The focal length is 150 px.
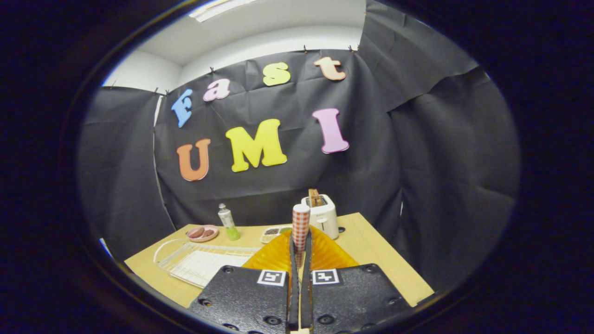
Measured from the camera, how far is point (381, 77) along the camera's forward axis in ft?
2.04

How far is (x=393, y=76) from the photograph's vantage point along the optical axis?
1.692 ft

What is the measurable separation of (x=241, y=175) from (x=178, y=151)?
55.7 centimetres

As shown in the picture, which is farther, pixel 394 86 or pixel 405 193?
pixel 405 193

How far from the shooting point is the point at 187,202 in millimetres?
791

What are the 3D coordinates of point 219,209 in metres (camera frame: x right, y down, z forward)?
(-0.514, 0.275, 0.806)

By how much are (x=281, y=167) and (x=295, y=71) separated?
2.313 feet

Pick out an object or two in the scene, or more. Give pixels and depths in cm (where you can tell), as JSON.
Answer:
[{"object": "spoon", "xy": [300, 228], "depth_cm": 10.3}, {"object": "clear dish rack", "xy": [199, 262]}, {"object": "orange plate", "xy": [325, 253]}, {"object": "table", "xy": [371, 241], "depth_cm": 43.6}, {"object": "toaster", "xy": [322, 213], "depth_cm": 50.8}]

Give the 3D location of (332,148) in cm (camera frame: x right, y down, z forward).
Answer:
(16.4, -13.9, 77.3)

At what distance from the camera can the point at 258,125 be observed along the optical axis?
2.532 ft

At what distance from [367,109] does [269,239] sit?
0.93 metres

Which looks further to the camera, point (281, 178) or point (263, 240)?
point (281, 178)

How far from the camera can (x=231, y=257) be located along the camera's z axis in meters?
0.42

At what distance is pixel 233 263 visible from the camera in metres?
0.38

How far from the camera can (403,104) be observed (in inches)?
22.08

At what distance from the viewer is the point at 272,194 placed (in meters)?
0.80

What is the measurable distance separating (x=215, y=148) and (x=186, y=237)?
2.088 feet

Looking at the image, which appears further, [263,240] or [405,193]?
[405,193]
